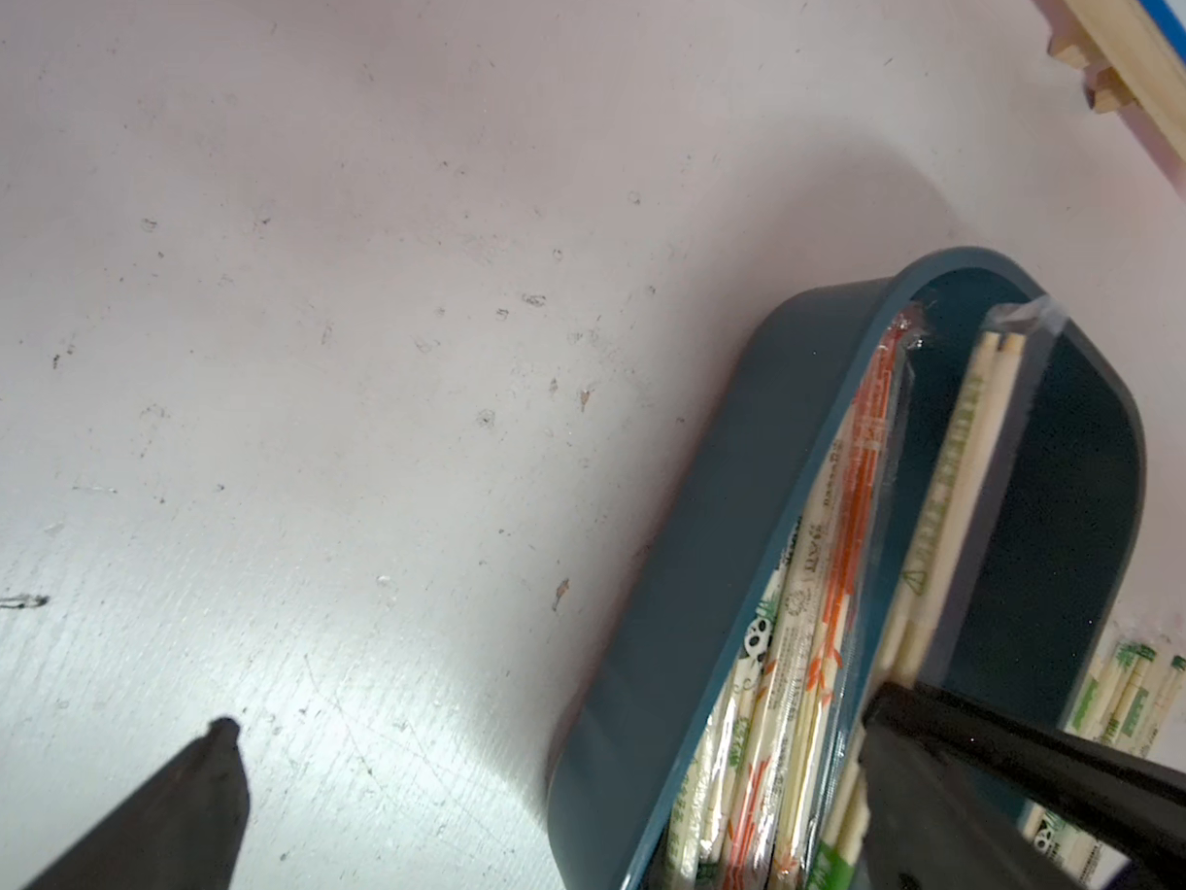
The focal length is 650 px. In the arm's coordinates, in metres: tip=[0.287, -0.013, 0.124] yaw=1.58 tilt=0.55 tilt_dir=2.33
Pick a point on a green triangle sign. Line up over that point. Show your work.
Green triangle sign: pixel (913, 580)
Where the gripper would land: (392, 550)
Error right in the picture ~ 0.141 m
Error up in the picture ~ -0.008 m
Picture right, in the arm's axes = (cos(yaw), sin(yaw)) = (cos(1.58), sin(1.58)) = (-0.009, 1.000)
Picture up, in the arm's axes = (-sin(yaw), cos(yaw)) = (-1.000, -0.009)
Move = error right * picture right + error up * picture up = 0.141 * (-0.009, 1.000) + (-0.008) * (-1.000, -0.009) = (0.007, 0.141) m
Goal = tip + move = (0.287, -0.013) + (0.007, 0.141) = (0.294, 0.128) m
Distance to move = sqrt(0.007**2 + 0.141**2) = 0.141 m
Already lined up (within 0.02 m)? 0.141 >= 0.02, so no
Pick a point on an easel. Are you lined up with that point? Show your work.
Easel: pixel (1132, 55)
Where the gripper would land: (392, 550)
Error right in the picture ~ 0.275 m
Error up in the picture ~ 0.158 m
Picture right, in the arm's axes = (cos(yaw), sin(yaw)) = (cos(1.58), sin(1.58)) = (-0.009, 1.000)
Picture up, in the arm's axes = (-sin(yaw), cos(yaw)) = (-1.000, -0.009)
Move = error right * picture right + error up * picture up = 0.275 * (-0.009, 1.000) + 0.158 * (-1.000, -0.009) = (-0.160, 0.274) m
Goal = tip + move = (0.287, -0.013) + (-0.160, 0.274) = (0.127, 0.261) m
Distance to move = sqrt((-0.160)**2 + 0.274**2) = 0.317 m
Lined up (within 0.02 m)? 0.317 >= 0.02, so no
